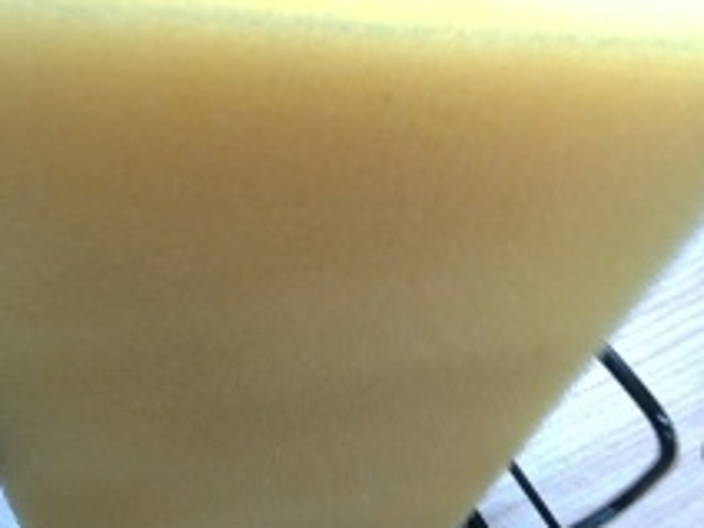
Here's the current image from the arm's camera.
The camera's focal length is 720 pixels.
Which of point (410, 499) and the sponge at pixel (270, 217) is at the front, depth-wise? Answer in a sentence.

The sponge at pixel (270, 217) is nearer.

what's the real distance the sponge at pixel (270, 217) to point (300, 283)
Give it in m. Tell me briefly.

Roughly 0.009 meters.

I want to know how far point (300, 283) is from the camera. Give it in m. Tell me briefly.

Looks like 0.064 meters.

Calculate the distance from point (410, 499) to point (529, 456). Give it in m. Tell me briefly.

Best guess: 0.103 meters.

